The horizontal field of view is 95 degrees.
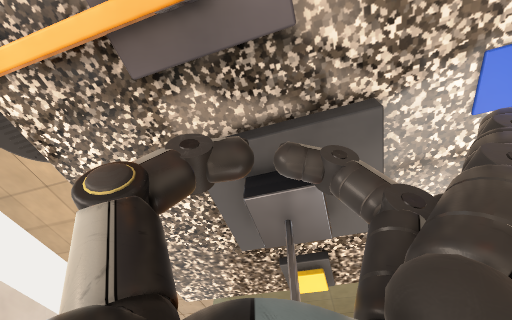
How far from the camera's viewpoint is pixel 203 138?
13.3cm

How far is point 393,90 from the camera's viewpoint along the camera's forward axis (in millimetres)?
181

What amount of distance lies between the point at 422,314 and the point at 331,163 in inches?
3.43

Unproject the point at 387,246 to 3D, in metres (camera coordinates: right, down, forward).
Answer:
(0.046, 0.031, 0.083)

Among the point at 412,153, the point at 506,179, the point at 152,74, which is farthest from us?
the point at 412,153

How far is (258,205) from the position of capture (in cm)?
19.4

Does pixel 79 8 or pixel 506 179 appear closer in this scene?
pixel 506 179

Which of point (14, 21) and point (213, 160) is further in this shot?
point (14, 21)

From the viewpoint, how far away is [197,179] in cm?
12.6

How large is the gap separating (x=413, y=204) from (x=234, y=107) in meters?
0.142

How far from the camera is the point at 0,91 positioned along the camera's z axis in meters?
0.194

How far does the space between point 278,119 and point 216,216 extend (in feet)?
0.457

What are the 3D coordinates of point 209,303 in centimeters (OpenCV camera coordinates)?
(-44.5, 137.4, 224.1)

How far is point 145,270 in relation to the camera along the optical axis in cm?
6.9

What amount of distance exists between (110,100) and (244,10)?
13.2 centimetres

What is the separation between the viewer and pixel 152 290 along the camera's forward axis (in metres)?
0.066

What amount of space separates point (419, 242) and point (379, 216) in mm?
46

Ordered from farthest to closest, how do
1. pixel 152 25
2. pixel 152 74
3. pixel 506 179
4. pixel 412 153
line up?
pixel 412 153
pixel 152 74
pixel 152 25
pixel 506 179

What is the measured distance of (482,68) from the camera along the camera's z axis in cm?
16.8

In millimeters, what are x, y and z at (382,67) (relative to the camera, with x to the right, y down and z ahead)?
(93, -68, 172)

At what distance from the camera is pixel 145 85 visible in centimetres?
18.6

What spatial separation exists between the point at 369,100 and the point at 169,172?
15.7 cm

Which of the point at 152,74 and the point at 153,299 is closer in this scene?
the point at 153,299
